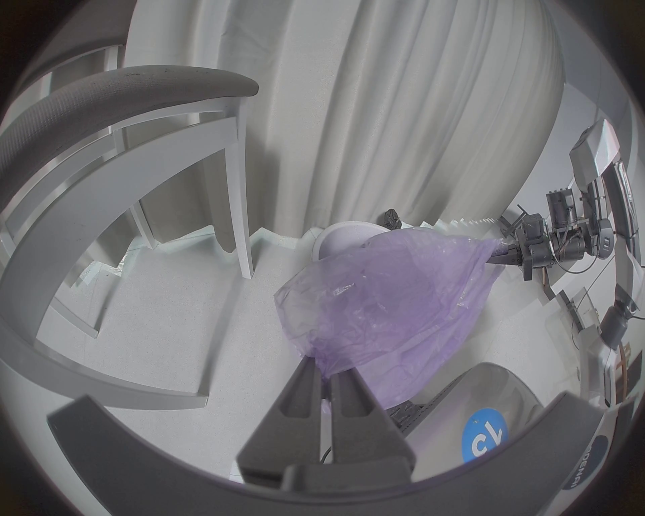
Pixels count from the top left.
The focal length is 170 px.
farther one between the point at x=193, y=192 and the point at x=237, y=122 = point at x=193, y=192
farther one between the point at x=208, y=390 and the point at x=392, y=172 = point at x=392, y=172
farther one between the point at x=228, y=391 and the point at x=423, y=169 = point at x=423, y=169
lens-to-point at x=327, y=235 distance (centimetres) = 29.7
